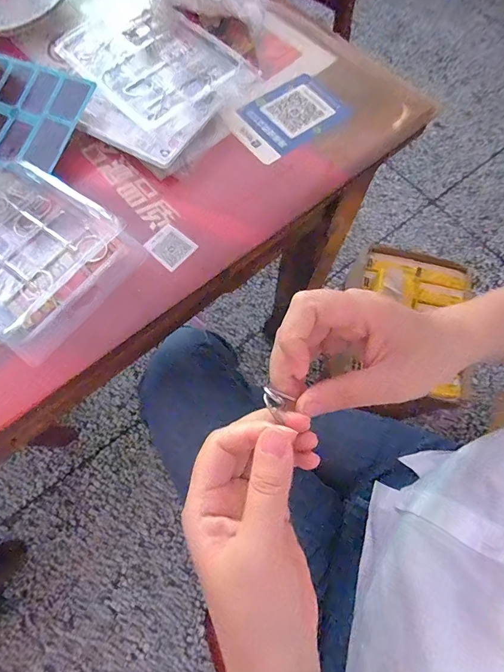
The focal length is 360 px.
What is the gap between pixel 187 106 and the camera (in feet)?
1.13

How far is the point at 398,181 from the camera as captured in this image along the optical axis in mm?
1343

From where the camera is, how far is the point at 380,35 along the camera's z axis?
5.028ft

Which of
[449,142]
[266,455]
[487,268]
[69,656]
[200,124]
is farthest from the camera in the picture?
[449,142]

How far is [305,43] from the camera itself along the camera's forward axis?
42.4 cm

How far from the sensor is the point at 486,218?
1345mm

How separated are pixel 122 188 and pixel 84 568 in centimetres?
91.7

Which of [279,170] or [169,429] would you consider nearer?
[279,170]

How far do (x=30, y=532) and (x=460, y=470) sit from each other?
99.2 centimetres

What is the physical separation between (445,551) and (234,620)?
6.15 inches

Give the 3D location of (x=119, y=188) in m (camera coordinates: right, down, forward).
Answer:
(-0.132, -0.144, 0.344)

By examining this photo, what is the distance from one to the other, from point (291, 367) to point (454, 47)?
2.07m

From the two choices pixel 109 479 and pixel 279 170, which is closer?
pixel 279 170

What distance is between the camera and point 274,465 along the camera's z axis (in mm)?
186

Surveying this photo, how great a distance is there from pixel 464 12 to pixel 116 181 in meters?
2.29

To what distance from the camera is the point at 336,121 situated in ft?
1.28

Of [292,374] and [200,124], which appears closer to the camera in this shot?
[292,374]

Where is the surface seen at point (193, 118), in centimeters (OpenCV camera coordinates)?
(-6.0, -21.2, 34.8)

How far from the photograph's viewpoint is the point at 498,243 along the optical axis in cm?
131.0

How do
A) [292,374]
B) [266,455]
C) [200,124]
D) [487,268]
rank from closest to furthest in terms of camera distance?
[266,455], [292,374], [200,124], [487,268]

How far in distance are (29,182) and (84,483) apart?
0.82m

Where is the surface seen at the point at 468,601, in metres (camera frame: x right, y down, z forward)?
(0.122, 0.151, 0.220)

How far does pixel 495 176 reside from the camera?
1.43 metres
